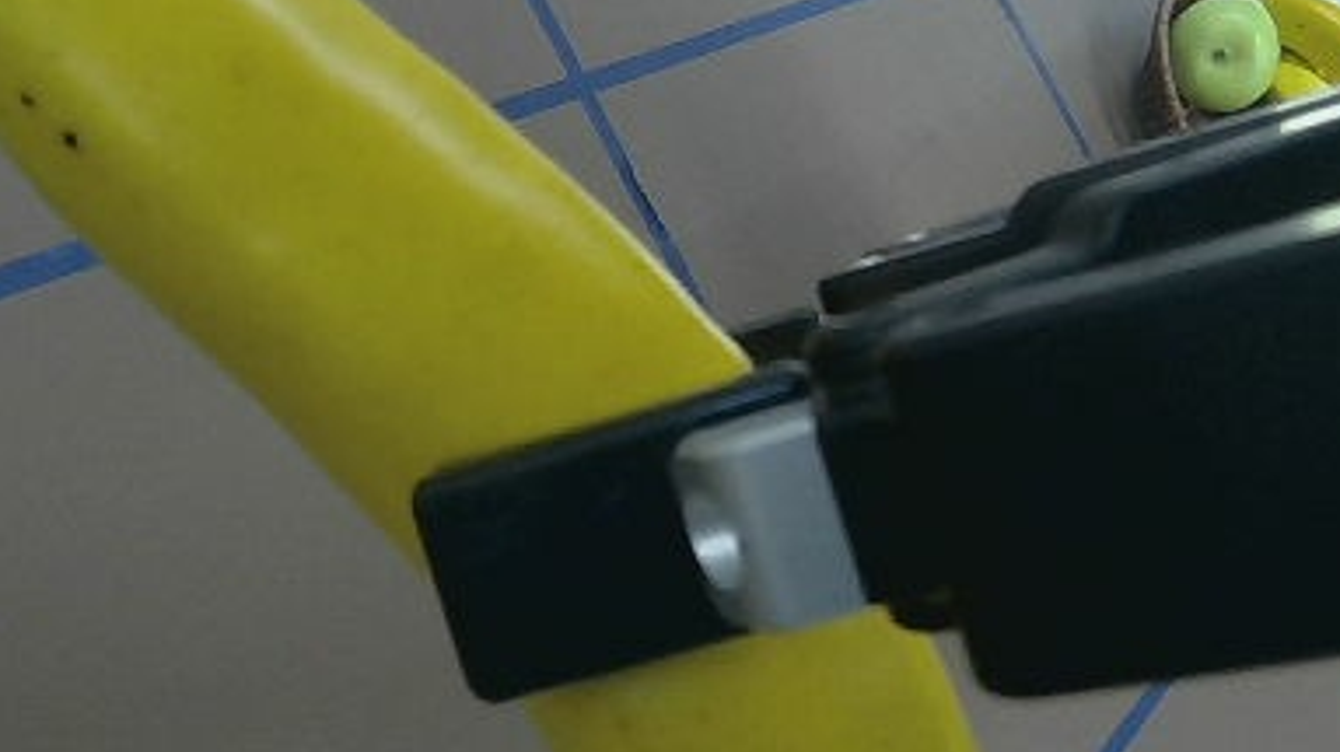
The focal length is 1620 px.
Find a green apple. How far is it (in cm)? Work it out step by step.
Pixel: (1226, 33)
Opposite edges: (1170, 54), (1278, 54)
Apparent size = 1278 - 1170 = 108 px
True size ≈ 6.9 cm
Depth = focal length · true size / apparent size = 1620 · 6.9 / 108 = 103.5 cm
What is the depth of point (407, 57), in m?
0.169
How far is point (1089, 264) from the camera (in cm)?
12.5
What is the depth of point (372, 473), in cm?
16.1
